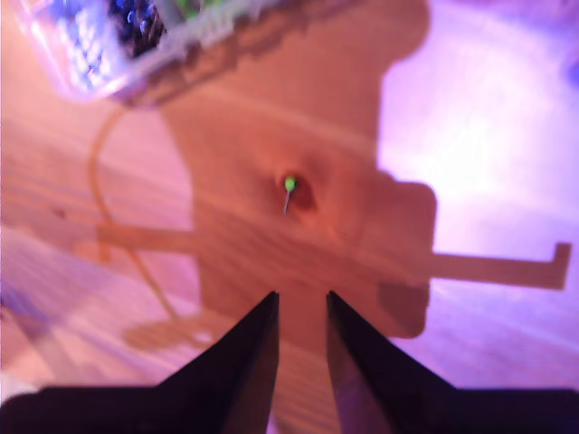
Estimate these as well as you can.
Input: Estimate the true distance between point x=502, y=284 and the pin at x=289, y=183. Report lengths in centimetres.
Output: 8.6 cm
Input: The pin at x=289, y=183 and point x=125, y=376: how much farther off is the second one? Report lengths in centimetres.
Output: 4.4 cm
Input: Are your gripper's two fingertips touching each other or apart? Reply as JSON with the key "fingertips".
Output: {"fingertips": "apart"}
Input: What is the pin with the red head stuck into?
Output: The small pin in view has a green head, not a red one, and it appears to be on the wooden surface.
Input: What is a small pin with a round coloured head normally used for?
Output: It is normally used for holding pieces of fabric or paper together or marking a spot.
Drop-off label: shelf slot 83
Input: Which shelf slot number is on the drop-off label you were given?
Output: The drop-off label gives shelf slot 83.
